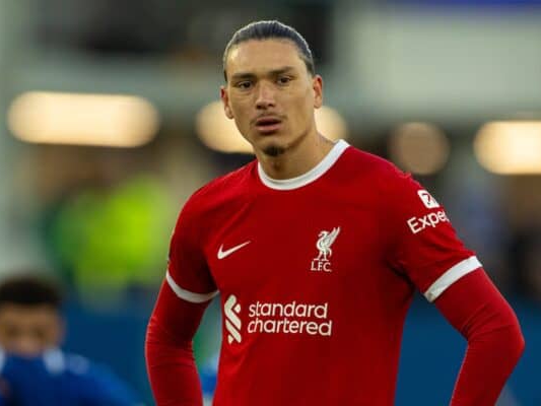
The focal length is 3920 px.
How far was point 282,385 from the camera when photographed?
11.7 m

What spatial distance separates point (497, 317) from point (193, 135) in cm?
4335

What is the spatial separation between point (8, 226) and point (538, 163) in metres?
12.0

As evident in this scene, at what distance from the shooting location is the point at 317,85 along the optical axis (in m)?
12.0

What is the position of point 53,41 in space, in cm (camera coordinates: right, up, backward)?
(-289, 216, -5219)

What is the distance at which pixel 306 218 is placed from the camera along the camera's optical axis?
11.9m

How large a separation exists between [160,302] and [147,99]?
4026 cm

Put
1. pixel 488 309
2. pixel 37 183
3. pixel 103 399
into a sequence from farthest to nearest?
1. pixel 37 183
2. pixel 103 399
3. pixel 488 309

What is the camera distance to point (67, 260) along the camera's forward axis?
38655mm

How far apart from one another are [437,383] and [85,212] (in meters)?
8.61

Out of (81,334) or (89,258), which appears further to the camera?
(89,258)

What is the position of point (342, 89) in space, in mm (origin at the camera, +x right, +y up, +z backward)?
(989, 1553, -53719)

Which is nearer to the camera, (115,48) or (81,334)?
(81,334)

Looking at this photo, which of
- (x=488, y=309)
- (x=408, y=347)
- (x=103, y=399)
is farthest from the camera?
(x=408, y=347)

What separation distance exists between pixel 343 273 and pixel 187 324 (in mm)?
1392

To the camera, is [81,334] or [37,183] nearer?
[81,334]

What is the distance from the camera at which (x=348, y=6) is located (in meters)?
54.4

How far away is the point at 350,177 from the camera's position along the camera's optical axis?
465 inches

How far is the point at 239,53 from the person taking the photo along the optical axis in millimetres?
11922

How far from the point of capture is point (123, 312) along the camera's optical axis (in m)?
33.0

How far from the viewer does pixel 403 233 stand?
451 inches

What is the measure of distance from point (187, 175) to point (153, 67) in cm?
243

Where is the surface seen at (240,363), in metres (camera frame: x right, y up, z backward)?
(-0.09, -0.49, -11.90)
